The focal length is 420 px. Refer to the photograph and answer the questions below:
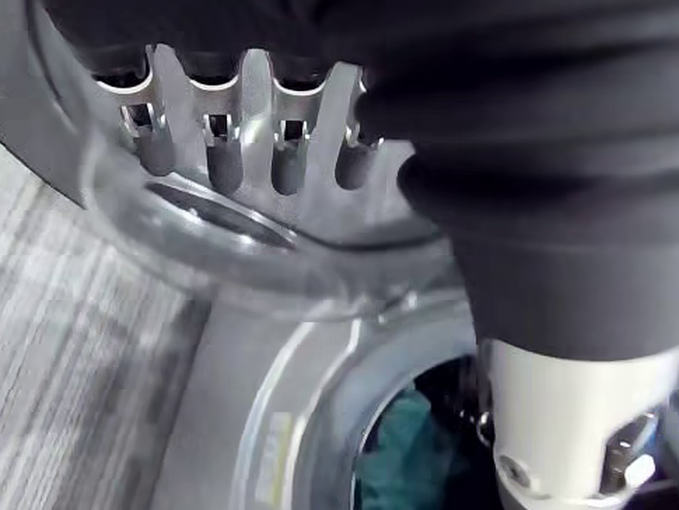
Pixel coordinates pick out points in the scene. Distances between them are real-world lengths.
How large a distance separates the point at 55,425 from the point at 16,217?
25.9cm

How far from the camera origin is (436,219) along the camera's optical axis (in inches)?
2.58

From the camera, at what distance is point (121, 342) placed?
0.57 m

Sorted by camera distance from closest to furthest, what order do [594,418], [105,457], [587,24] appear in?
[587,24] → [594,418] → [105,457]

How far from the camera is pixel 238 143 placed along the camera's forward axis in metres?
0.16

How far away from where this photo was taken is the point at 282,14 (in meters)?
0.06

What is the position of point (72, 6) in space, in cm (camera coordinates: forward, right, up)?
(6.9, -4.6, 4.3)

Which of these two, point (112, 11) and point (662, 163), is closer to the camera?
point (662, 163)

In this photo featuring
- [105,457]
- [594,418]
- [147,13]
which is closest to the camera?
[147,13]

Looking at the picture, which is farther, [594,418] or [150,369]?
[150,369]

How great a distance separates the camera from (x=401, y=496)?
0.41m

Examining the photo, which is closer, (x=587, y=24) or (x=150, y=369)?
(x=587, y=24)

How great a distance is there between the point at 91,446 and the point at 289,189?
1.741ft

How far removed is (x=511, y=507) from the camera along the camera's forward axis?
10.5 cm

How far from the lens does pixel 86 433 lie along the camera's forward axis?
52.1cm

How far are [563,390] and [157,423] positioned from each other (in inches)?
24.11

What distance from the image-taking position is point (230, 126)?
0.15 m

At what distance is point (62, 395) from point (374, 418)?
38.9cm

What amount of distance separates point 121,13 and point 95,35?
13 millimetres

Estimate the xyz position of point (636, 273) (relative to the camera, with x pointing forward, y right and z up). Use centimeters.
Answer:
(5.4, 3.5, -0.2)

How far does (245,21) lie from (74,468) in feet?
2.03

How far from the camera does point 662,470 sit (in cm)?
30.0

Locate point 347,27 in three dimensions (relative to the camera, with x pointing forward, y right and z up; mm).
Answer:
(55, 1, 30)
